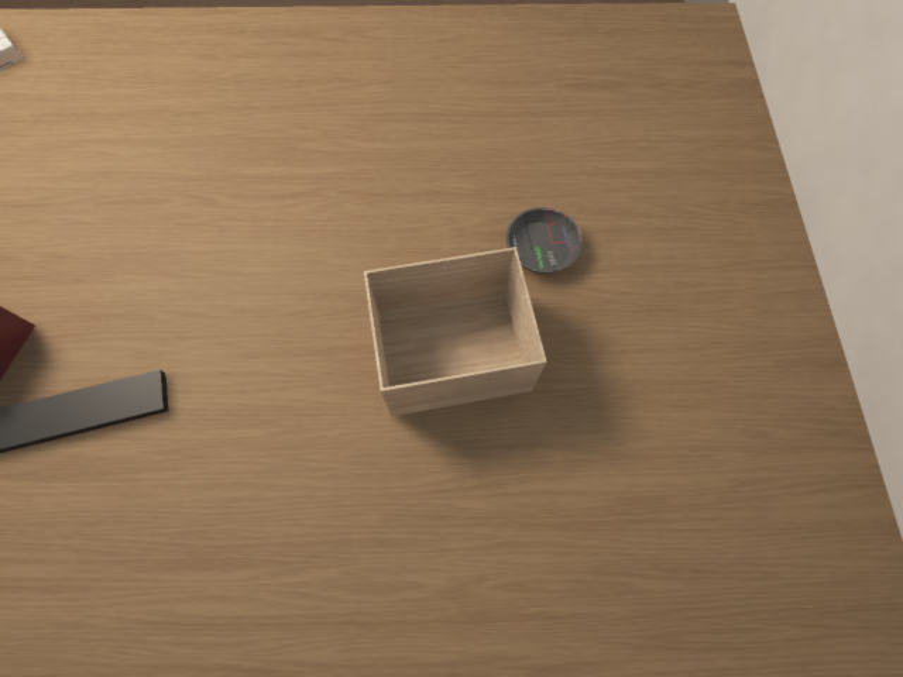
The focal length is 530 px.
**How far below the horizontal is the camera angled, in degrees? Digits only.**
68

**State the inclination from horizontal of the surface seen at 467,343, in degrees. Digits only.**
0

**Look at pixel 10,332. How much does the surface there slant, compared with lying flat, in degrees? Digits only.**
90

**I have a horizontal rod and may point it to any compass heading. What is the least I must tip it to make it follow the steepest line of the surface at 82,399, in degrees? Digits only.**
0

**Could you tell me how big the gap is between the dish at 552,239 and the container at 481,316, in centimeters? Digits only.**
1.8

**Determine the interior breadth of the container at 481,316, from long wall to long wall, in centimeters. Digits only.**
7.6

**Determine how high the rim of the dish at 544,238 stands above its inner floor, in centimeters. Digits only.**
1.0

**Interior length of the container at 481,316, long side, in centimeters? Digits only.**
9.5

